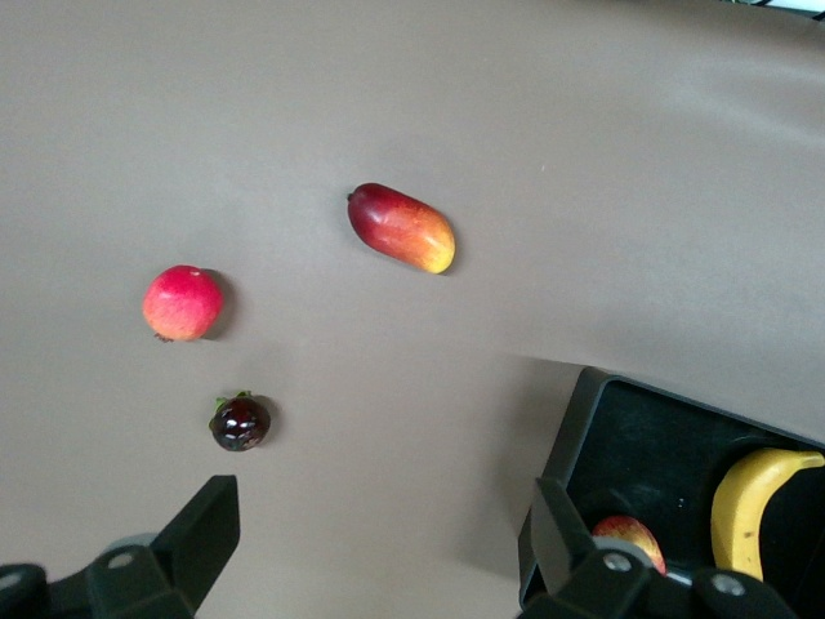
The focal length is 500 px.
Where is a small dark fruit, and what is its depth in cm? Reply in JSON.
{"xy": [239, 423], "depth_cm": 53.2}
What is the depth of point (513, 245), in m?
0.536
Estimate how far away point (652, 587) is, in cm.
10.1
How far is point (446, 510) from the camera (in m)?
0.569
